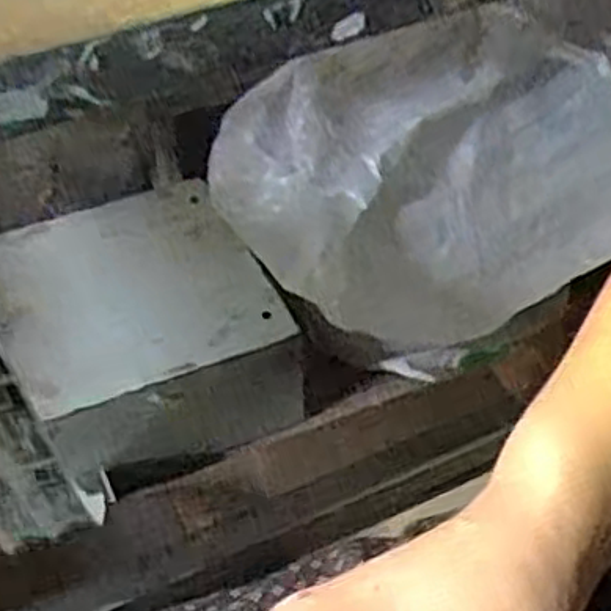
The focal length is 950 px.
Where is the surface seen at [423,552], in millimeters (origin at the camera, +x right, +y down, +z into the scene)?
(33, 69, 260)

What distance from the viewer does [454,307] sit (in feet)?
2.685

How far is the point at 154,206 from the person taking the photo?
1114mm

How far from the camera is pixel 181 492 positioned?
87.6 centimetres

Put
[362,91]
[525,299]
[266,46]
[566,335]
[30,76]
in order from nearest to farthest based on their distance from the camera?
[30,76], [266,46], [362,91], [525,299], [566,335]

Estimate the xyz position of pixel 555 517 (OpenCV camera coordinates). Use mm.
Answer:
(70, 60, 261)

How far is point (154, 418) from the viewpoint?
0.970 metres

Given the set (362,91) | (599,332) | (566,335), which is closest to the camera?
(599,332)

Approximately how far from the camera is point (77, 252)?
1.073m

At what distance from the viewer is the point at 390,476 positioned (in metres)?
0.854

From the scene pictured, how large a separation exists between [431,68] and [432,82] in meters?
0.015

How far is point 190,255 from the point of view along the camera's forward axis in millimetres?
1064

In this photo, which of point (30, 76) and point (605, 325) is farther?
point (30, 76)

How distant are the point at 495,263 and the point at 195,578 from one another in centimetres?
38.0

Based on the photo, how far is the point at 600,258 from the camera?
2.813 feet

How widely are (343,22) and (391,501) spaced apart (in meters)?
0.491

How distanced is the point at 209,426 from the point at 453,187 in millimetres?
389

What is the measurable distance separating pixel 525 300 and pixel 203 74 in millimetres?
443

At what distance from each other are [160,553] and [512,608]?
24.31 inches

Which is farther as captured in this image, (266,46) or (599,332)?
(266,46)

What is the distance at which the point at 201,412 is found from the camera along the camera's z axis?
100.0cm

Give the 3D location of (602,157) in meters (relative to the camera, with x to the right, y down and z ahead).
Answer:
(0.268, -0.131, 0.871)
